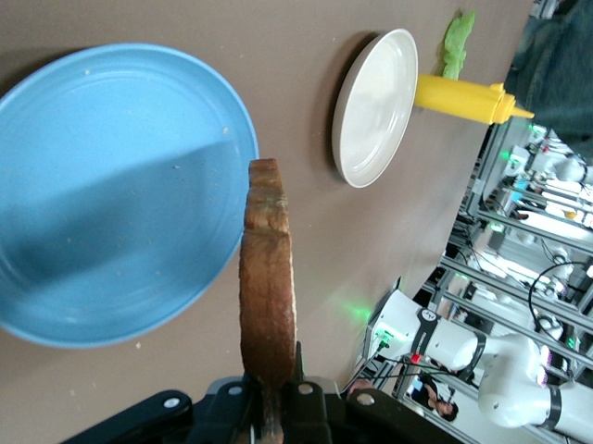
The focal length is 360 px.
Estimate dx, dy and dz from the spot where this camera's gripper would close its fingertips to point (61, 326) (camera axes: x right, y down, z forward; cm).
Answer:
(-13.7, 0.0, 5.6)

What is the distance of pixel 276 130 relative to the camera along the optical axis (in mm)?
352

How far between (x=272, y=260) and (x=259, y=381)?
0.142ft

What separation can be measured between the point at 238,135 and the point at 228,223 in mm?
77

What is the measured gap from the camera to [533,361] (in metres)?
0.889

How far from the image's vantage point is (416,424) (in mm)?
98

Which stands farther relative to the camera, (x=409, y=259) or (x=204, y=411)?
(x=409, y=259)

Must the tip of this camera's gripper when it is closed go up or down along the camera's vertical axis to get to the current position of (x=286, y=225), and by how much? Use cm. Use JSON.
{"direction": "up", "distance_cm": 6.2}

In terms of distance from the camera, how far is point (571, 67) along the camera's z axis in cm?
114.0

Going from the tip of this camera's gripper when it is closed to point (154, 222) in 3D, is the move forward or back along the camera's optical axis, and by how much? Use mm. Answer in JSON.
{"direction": "forward", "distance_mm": 94}

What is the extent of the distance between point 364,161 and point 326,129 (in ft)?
0.391

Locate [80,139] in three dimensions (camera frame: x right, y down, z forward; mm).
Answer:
(-122, -48, 198)

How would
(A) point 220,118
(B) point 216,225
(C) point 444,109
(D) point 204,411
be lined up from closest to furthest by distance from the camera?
1. (D) point 204,411
2. (A) point 220,118
3. (B) point 216,225
4. (C) point 444,109

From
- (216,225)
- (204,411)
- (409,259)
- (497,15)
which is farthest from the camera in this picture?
(409,259)

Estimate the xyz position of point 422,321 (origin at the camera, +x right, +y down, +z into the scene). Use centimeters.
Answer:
(33.6, 26.1, 97.4)

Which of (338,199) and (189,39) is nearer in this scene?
(189,39)

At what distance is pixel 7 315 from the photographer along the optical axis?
0.190m

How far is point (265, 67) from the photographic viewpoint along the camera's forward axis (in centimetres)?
30.8

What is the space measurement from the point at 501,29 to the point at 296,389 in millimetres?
1117

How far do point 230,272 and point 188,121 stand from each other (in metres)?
0.175

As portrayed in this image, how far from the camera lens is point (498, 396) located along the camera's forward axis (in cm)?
82.1

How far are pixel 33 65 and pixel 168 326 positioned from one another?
0.232 meters

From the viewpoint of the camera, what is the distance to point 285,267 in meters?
0.125

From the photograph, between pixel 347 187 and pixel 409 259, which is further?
pixel 409 259

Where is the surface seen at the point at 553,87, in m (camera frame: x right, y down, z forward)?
(0.853, -0.465, 1.194)

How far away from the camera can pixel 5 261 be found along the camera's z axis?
0.188 m

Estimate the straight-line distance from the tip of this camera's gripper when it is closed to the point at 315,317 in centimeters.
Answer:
48.2
